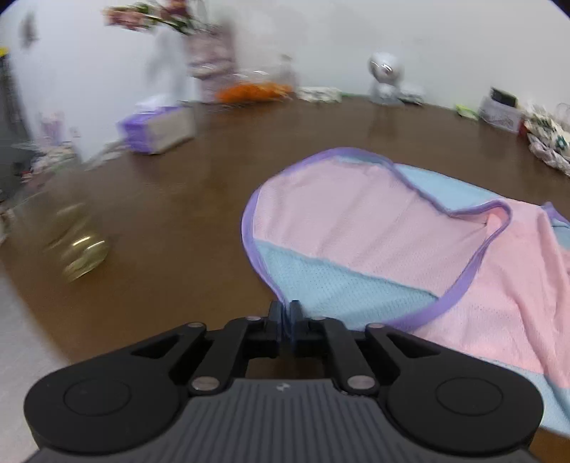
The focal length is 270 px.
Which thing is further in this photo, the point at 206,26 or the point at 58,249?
the point at 206,26

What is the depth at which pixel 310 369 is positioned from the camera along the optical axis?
0.459 feet

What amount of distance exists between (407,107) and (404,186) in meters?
0.467

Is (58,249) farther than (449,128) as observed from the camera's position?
No

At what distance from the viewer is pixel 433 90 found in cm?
54.7

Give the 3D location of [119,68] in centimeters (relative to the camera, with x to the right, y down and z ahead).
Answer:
(-73.7, -75.2, 81.8)

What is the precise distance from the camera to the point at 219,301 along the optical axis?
19.3 centimetres

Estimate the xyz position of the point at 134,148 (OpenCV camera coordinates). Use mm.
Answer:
(-306, -182, 451)

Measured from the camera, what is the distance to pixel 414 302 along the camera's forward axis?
157 mm

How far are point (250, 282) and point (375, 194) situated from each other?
14.7cm

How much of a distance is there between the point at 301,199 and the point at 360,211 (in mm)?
57

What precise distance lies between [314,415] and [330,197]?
0.223m

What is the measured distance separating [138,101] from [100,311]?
1.080m

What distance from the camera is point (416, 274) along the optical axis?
0.173 meters

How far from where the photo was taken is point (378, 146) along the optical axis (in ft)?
1.256

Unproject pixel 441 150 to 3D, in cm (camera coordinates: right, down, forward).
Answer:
(25.9, -14.9, 37.4)

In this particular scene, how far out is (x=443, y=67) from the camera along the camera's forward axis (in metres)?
0.492

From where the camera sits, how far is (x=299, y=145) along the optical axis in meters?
0.399

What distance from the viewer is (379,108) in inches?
22.21

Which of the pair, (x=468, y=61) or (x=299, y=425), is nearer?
(x=299, y=425)

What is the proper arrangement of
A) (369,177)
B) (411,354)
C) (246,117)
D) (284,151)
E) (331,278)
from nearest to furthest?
(411,354) < (331,278) < (369,177) < (284,151) < (246,117)

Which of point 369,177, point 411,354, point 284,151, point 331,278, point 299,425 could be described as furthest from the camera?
point 284,151

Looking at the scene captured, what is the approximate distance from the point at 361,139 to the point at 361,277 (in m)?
0.306
